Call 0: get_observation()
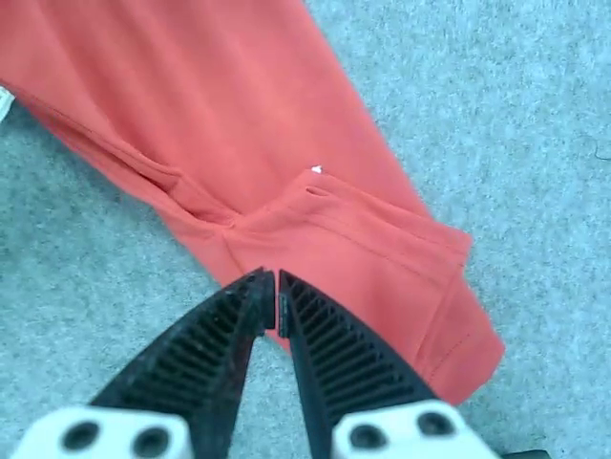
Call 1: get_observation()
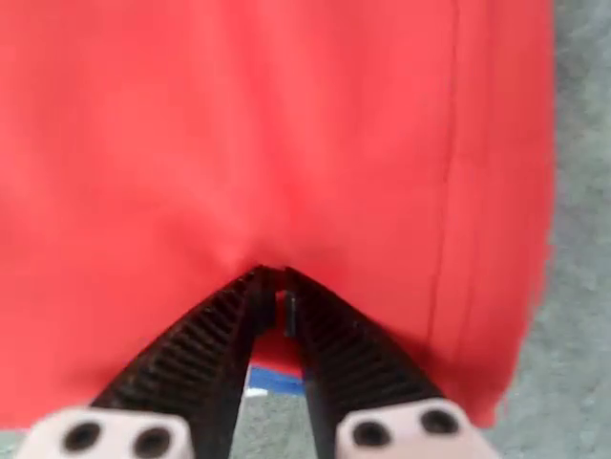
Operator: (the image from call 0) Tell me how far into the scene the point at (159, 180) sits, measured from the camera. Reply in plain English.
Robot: Seen from the camera, the point at (159, 180) lies at a depth of 20.4 cm.
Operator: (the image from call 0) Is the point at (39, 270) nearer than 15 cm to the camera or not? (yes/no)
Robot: no
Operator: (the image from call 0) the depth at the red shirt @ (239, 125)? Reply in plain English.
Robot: The distance from the camera to the red shirt @ (239, 125) is 21.1 cm.
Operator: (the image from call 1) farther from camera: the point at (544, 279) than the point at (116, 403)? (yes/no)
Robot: yes
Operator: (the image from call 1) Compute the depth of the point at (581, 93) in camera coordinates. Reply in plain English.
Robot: The distance between the lens and the point at (581, 93) is 17.2 cm.
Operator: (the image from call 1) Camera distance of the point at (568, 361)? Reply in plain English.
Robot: Looking through the camera, the point at (568, 361) is about 21.1 cm away.
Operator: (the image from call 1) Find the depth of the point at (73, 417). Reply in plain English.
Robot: The range from the camera to the point at (73, 417) is 7.5 cm.
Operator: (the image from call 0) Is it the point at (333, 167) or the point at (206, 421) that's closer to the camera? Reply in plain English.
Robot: The point at (333, 167) and the point at (206, 421) differ in depth, and the closer of them is the point at (206, 421).
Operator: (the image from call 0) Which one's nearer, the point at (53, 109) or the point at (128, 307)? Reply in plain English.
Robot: Checking the point at (53, 109) against the point at (128, 307), the one with less depth is the point at (53, 109).
